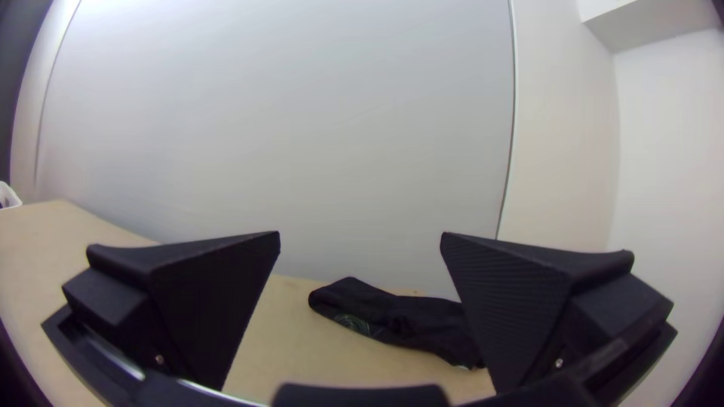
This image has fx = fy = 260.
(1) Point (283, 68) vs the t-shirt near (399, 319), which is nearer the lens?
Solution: the t-shirt near (399, 319)
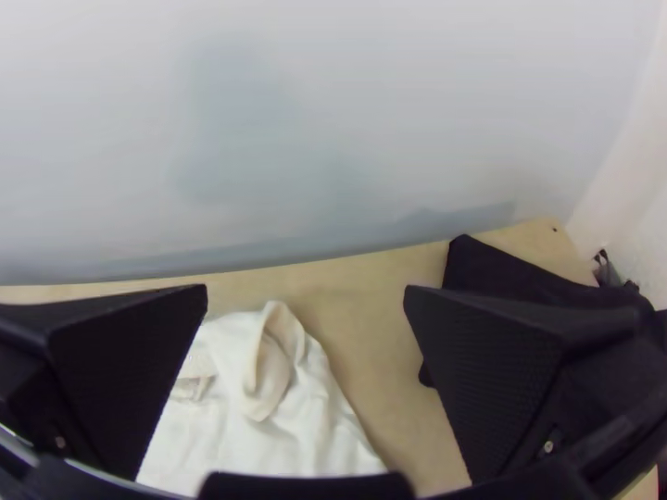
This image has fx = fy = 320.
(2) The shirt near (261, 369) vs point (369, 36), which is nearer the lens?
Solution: point (369, 36)
